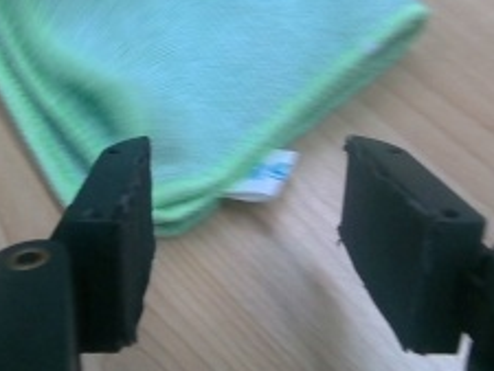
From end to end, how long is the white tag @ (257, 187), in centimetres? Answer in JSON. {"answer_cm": 2.3}
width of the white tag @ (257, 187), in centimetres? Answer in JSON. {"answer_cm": 1.1}
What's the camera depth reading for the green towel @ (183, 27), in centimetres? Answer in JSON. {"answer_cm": 17.6}
